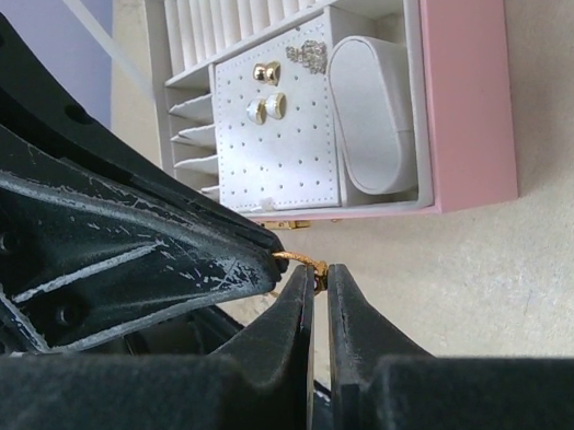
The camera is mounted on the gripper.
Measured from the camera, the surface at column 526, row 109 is nine inches away.
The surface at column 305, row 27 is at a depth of ten inches.
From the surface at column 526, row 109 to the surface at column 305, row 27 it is five inches.
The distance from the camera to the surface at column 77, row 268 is six inches.
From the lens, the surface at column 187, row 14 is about thirteen inches away.
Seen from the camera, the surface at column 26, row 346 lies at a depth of six inches.
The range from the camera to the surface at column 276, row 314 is four inches.
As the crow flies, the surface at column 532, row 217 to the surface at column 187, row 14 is ten inches.
